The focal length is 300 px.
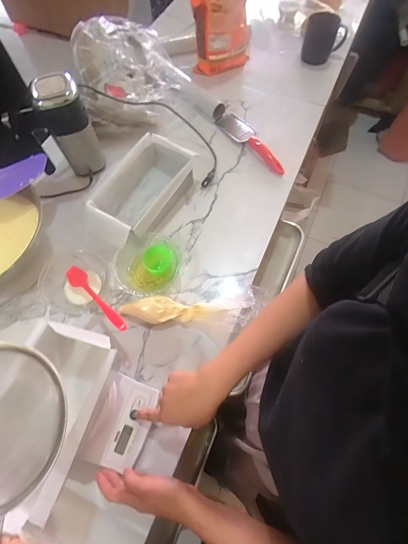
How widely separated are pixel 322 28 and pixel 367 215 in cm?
102.6

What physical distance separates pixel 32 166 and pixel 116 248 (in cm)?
23.4

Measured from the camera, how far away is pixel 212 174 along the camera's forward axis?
65.7 centimetres

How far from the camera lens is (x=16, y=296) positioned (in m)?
0.573

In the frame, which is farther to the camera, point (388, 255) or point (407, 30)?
point (407, 30)

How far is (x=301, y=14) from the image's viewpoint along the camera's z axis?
34.38 inches

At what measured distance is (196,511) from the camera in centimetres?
35.5

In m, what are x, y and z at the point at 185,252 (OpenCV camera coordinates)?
(-0.037, -0.040, 0.607)

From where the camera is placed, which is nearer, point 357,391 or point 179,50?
point 357,391

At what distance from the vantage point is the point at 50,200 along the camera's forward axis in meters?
0.671

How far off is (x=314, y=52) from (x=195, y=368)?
816mm

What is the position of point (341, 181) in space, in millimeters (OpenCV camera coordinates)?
(714, -471, 1583)

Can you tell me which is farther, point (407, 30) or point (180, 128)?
point (407, 30)

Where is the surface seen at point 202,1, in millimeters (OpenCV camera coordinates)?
(-2, -609, 686)

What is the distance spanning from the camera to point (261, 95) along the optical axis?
0.812 meters

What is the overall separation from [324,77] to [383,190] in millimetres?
966

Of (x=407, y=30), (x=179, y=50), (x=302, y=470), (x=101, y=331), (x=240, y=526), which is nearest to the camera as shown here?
(x=302, y=470)

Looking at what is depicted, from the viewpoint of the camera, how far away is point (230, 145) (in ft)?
2.326

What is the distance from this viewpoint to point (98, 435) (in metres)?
0.448

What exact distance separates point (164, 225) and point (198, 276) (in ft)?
0.447

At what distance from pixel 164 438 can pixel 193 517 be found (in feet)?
0.410

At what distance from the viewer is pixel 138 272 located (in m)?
0.567

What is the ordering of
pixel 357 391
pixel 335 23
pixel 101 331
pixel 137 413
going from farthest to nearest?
1. pixel 335 23
2. pixel 101 331
3. pixel 137 413
4. pixel 357 391
